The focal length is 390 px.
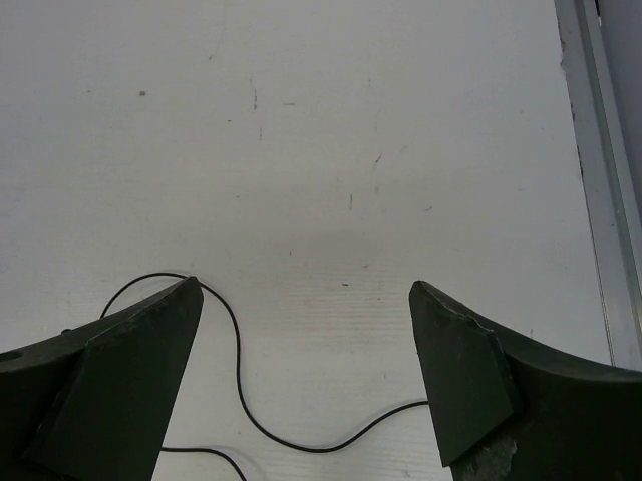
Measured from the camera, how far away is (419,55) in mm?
358

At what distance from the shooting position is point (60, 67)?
39.0 centimetres

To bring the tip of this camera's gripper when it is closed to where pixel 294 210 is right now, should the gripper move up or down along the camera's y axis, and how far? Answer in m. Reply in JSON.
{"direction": "up", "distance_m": 0.046}

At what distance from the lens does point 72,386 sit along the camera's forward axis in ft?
0.242

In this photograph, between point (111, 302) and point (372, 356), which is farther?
point (111, 302)

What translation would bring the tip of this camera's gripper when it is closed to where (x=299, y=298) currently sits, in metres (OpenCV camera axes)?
(-0.011, 0.024, 0.160)

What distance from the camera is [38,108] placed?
1.244ft

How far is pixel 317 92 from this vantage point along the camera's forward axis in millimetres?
357

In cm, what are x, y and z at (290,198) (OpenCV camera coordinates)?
(-2.6, -4.0, 33.2)

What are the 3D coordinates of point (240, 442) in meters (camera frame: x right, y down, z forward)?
(-0.059, 0.144, 0.286)

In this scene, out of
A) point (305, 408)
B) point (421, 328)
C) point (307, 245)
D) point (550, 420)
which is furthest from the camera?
point (307, 245)

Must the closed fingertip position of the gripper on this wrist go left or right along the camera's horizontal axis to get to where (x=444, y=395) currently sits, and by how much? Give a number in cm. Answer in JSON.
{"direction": "right", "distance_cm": 4.1}

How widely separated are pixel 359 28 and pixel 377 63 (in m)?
0.044

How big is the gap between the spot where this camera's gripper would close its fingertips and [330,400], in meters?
0.169

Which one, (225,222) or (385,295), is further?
(225,222)

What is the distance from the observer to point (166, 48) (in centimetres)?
38.4

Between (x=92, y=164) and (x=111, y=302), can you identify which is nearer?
(x=111, y=302)

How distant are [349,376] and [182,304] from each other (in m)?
0.190

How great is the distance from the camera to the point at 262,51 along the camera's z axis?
37.4 centimetres

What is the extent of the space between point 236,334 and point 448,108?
0.859ft

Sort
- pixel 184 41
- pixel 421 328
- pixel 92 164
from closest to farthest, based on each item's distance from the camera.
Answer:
1. pixel 421 328
2. pixel 92 164
3. pixel 184 41

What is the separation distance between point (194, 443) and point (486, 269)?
0.257 m

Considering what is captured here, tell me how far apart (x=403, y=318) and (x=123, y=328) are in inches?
9.24

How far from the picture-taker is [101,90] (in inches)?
14.88

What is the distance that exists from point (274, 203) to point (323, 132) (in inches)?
3.06

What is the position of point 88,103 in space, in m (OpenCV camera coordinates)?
(-0.225, -0.138, 0.376)

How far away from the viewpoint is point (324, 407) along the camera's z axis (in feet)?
0.941
